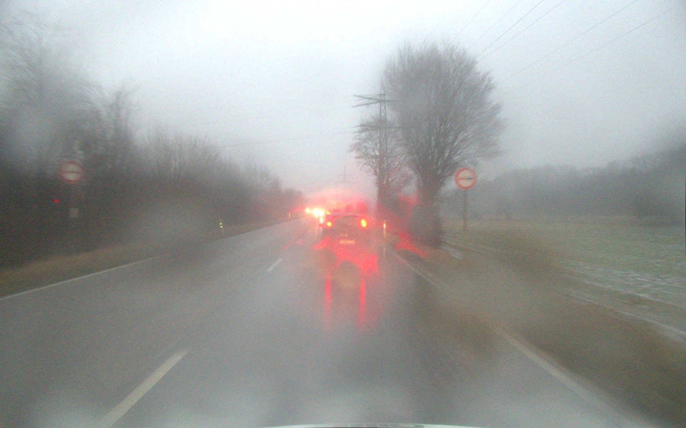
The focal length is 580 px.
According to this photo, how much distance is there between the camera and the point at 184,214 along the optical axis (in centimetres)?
4264

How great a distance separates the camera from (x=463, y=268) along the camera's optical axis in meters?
13.7

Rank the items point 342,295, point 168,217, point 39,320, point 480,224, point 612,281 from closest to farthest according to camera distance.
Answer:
point 39,320
point 480,224
point 342,295
point 612,281
point 168,217

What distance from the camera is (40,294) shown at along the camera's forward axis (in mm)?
10538

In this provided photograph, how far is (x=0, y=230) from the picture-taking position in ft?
57.0

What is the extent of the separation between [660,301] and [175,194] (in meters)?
34.0

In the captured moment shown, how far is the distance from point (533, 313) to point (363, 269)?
1000 cm

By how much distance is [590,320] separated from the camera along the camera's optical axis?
7760mm

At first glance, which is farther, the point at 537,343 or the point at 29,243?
the point at 29,243

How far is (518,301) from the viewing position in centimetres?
988

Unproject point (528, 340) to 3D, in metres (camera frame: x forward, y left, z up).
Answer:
(7.28, -2.27, -1.57)

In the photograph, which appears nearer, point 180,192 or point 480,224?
point 480,224

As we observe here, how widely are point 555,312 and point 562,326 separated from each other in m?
1.27

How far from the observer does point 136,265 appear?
52.3ft

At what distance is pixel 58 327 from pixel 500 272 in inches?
346

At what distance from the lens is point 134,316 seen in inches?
327

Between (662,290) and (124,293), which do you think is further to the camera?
(662,290)

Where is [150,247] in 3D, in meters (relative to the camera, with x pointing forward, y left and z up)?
(21.69, 7.44, -1.34)

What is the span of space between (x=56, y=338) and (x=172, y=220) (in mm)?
31433

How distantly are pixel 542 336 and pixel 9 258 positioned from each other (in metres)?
16.1

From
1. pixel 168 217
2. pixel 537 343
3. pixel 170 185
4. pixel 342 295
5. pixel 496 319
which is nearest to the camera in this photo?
pixel 537 343

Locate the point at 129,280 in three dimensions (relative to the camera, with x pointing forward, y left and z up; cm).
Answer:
(1225, 465, -142)

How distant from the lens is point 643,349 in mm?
6154
